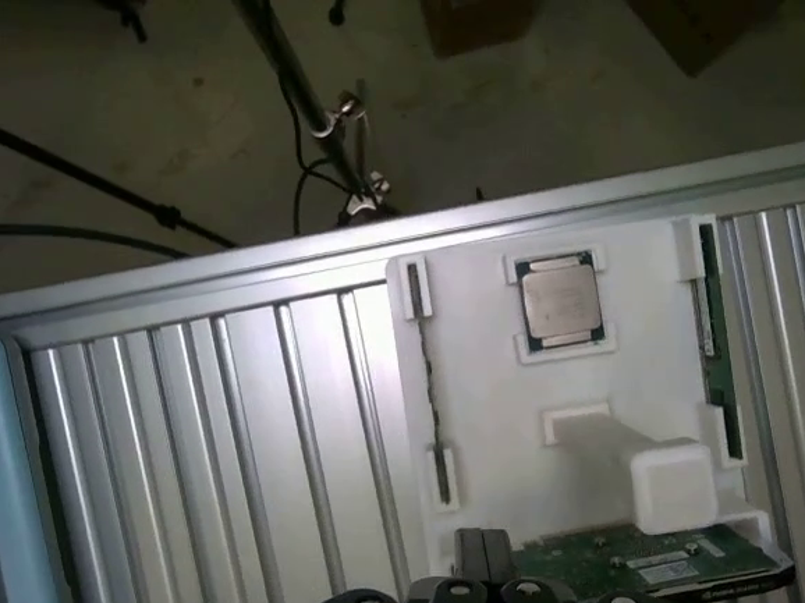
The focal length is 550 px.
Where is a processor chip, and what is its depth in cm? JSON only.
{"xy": [559, 286], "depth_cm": 31.5}
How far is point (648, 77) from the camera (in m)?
1.186
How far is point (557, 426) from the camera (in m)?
0.322
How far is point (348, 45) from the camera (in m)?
1.181
